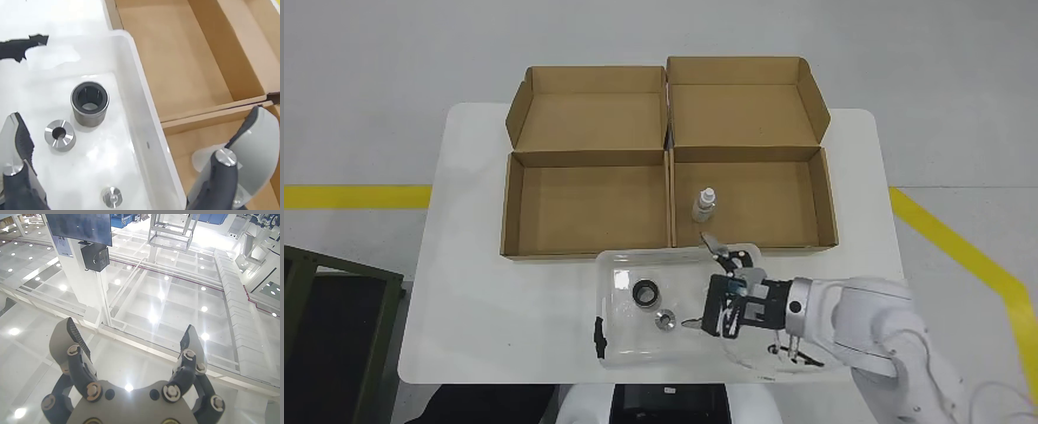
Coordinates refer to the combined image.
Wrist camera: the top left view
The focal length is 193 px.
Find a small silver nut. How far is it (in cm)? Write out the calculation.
Pixel: (113, 196)
Edge pixels: (102, 201), (121, 194)
Apparent span = sqrt((121 - 102)^2 + (201 - 194)^2) = 20 px
Actual span: about 2.5 cm
Distance = focal length * actual span / apparent span = 193 * 2.5 / 20 = 24.1 cm
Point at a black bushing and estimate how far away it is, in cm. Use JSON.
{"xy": [89, 102], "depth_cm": 29.9}
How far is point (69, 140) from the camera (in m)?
0.256
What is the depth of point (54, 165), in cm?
28.7
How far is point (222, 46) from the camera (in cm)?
38.4
